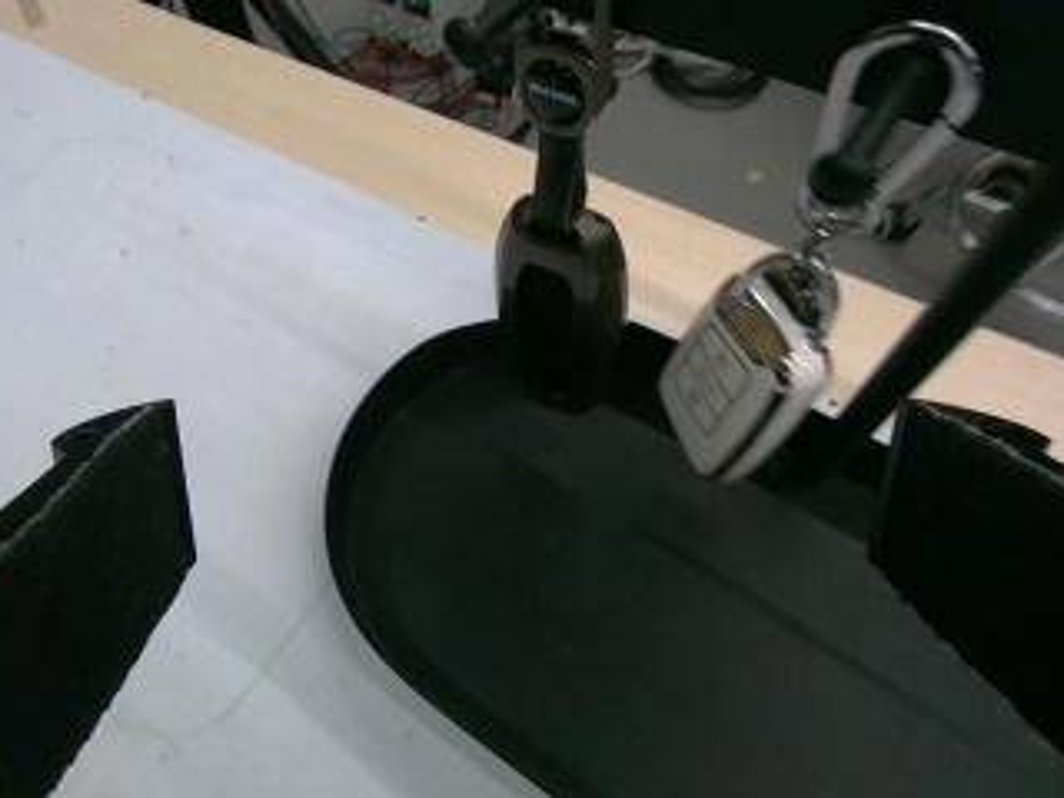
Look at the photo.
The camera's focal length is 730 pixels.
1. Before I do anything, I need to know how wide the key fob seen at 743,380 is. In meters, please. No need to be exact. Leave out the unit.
0.04
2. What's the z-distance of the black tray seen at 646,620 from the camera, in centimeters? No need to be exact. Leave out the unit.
25
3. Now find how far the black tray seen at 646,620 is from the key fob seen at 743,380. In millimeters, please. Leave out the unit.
107
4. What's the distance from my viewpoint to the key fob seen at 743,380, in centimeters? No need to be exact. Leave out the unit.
18
